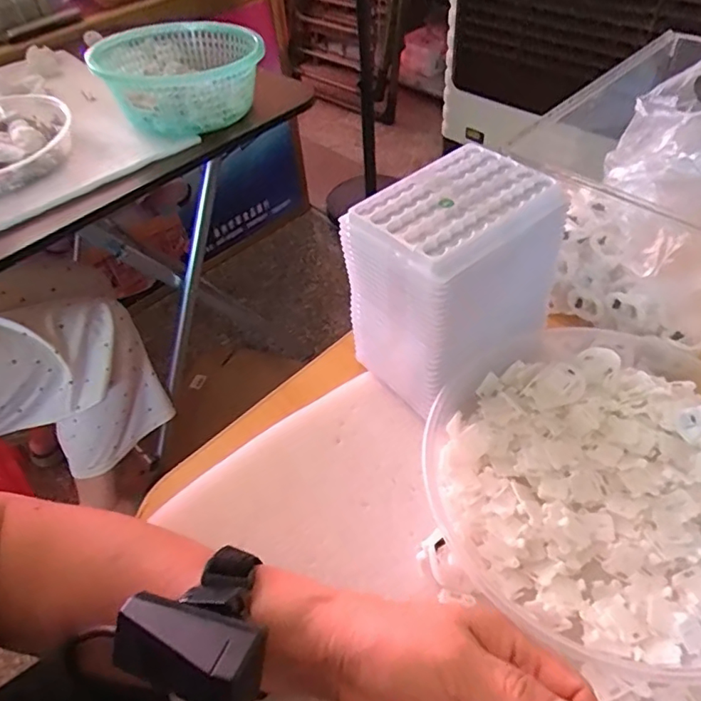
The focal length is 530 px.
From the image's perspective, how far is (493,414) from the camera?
387mm

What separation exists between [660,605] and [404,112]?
6.675 feet

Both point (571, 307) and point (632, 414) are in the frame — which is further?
point (571, 307)

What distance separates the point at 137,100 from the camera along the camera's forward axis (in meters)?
0.713

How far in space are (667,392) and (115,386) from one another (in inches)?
32.46

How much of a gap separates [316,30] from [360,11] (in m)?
1.045

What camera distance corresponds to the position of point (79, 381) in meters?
0.857

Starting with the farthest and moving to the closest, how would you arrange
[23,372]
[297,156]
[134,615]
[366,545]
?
1. [297,156]
2. [23,372]
3. [366,545]
4. [134,615]

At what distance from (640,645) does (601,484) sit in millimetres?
100

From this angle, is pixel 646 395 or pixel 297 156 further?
pixel 297 156

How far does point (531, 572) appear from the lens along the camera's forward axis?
0.323 metres

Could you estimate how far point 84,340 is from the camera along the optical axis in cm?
85.4

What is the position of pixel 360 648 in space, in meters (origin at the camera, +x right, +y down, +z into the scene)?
(0.005, 0.141, 0.253)

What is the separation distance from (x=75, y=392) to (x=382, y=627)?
0.761 m

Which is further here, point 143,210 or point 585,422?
point 143,210

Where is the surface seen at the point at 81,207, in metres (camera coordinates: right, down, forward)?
(-0.342, -0.182, 0.680)

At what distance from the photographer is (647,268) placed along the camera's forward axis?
384 millimetres

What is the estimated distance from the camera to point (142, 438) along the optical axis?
1052 mm

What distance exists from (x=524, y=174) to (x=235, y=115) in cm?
55.1

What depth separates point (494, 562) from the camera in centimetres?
32.2

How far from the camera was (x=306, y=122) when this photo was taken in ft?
6.273

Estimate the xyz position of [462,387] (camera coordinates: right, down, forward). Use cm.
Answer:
(8.1, 2.7, 38.7)

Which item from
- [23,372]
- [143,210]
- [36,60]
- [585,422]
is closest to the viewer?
[585,422]
